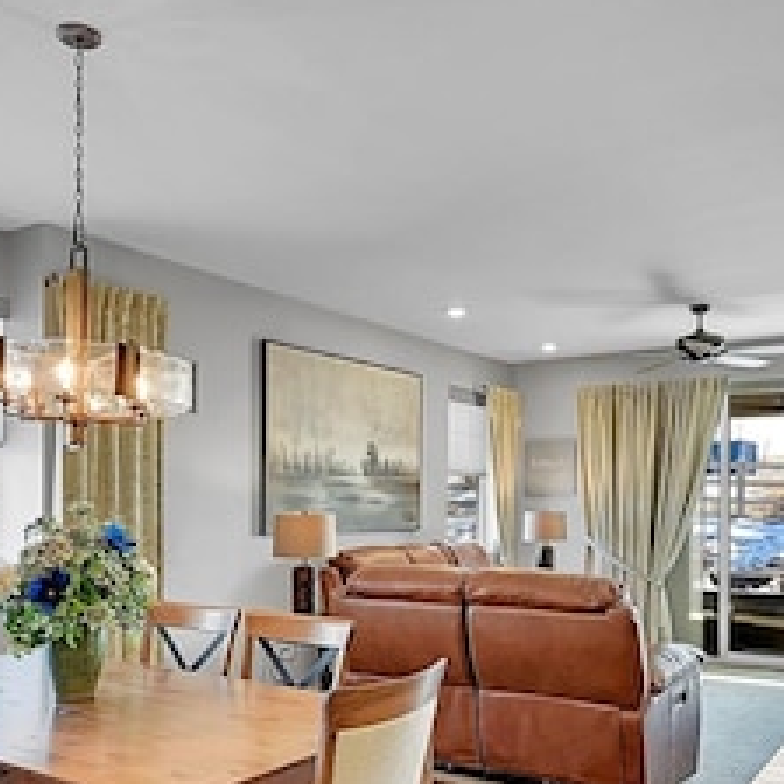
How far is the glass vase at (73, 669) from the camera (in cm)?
256.4
